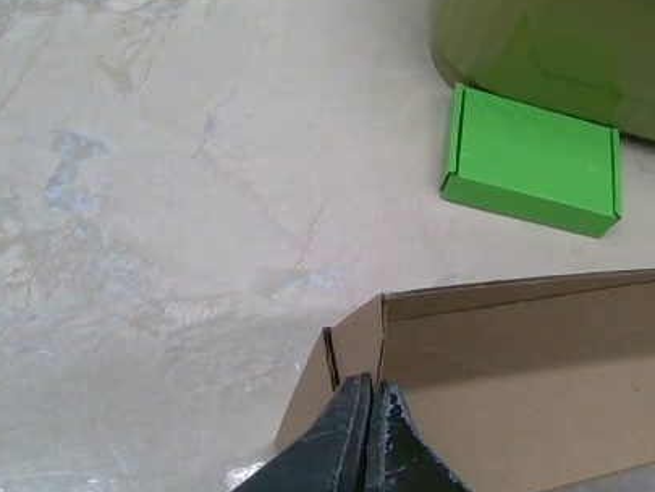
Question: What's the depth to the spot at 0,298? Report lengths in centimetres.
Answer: 36.5

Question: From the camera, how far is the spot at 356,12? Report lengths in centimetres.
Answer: 50.9

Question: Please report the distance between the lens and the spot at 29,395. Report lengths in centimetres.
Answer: 34.2

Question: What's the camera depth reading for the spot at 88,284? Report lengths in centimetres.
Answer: 37.5

